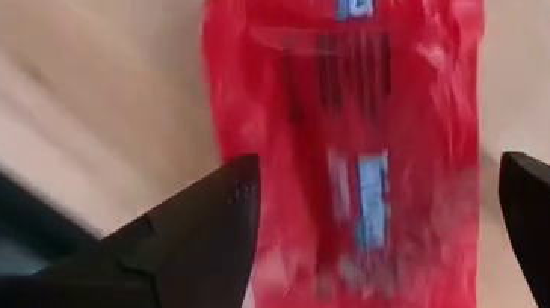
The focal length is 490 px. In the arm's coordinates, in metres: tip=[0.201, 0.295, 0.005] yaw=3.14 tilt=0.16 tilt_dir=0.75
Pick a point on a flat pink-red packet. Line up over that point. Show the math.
Flat pink-red packet: at (346, 150)
Going straight down, the gripper lands at: (389, 168)
Error right in the image ≈ -0.009 m
Error up in the image ≈ 0.004 m
Image right, in the arm's axes = (cos(yaw), sin(yaw)) = (cos(3.14), sin(3.14)) = (-1.000, 0.002)
Image up, in the arm's axes = (-sin(yaw), cos(yaw)) = (-0.002, -1.000)
Move = error right · image right + error up · image up = -0.009 · (-1.000, 0.002) + 0.004 · (-0.002, -1.000) = (0.009, -0.004) m
Goal = tip + move = (0.201, 0.295) + (0.009, -0.004) = (0.210, 0.291) m
Length of the move = √(0.009² + (-0.004)²) = 0.010 m
Lined up already (within 0.02 m)? 0.010 < 0.02, so yes
